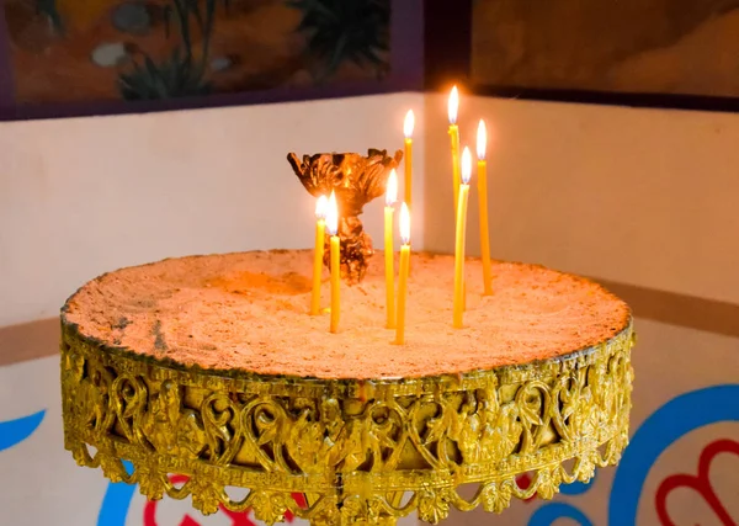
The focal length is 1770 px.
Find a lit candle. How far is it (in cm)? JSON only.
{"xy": [461, 239], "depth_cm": 162.9}
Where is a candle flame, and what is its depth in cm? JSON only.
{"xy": [333, 214], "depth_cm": 161.6}
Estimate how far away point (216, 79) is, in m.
2.125
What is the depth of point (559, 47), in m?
2.150
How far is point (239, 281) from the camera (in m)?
1.827
